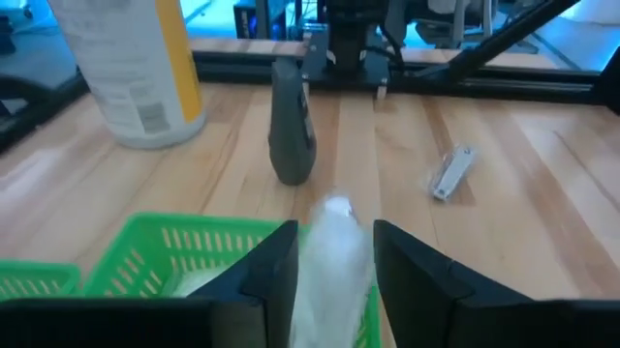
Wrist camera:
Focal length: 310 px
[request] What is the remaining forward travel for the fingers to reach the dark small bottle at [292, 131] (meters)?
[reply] Approx. 0.163 m.
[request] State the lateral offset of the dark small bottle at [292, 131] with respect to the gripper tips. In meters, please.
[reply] 0.027 m to the left.
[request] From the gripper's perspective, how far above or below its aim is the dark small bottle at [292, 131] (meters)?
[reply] 0.001 m up.
